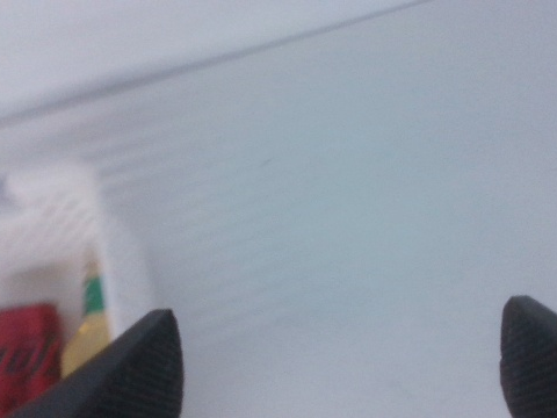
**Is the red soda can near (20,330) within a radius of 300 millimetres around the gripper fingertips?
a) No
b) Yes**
a

